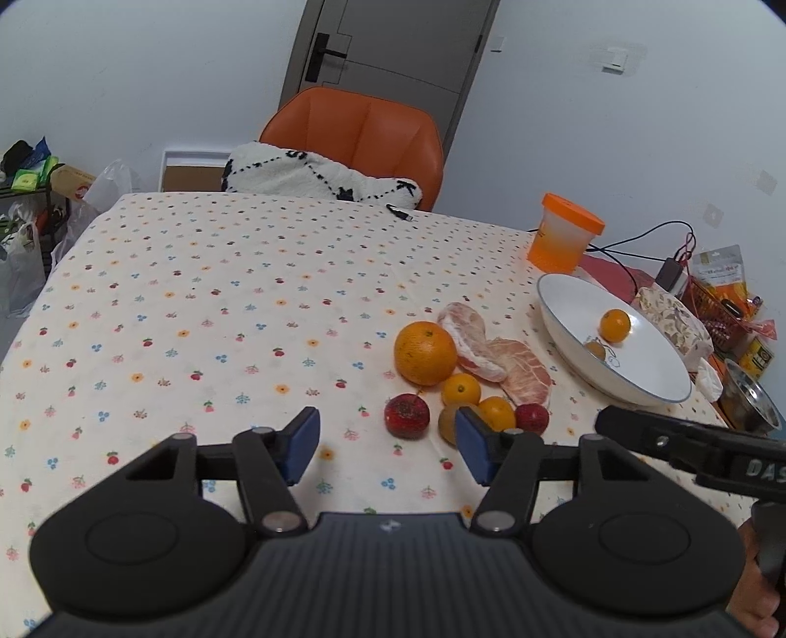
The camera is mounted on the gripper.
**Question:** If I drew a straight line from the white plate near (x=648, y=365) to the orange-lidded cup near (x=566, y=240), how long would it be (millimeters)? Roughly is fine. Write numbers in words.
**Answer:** Two hundred nineteen millimetres

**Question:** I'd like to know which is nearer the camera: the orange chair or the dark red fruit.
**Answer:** The dark red fruit

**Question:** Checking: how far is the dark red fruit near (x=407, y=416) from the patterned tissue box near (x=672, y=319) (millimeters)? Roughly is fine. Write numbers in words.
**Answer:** Four hundred sixty-one millimetres

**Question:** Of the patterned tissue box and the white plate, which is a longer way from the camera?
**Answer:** The patterned tissue box

